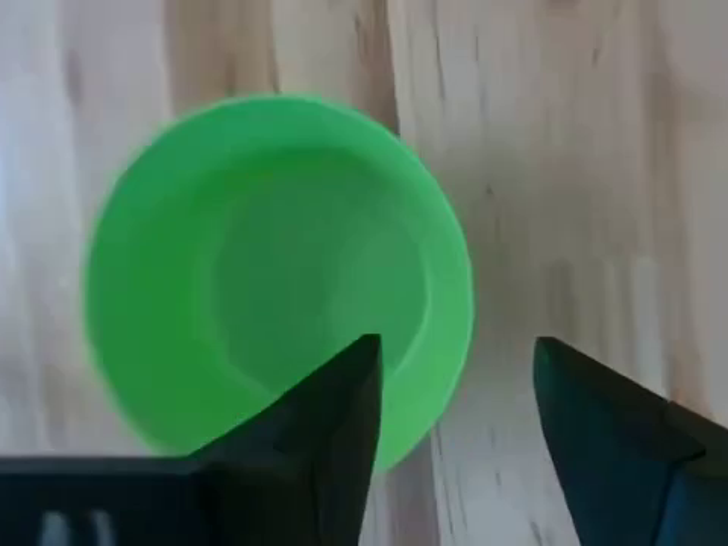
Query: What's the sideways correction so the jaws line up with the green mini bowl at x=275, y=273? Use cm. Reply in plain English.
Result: About 7.0 centimetres to the left, I think.
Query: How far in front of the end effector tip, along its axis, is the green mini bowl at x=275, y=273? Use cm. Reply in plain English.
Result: 9.0 centimetres or so.
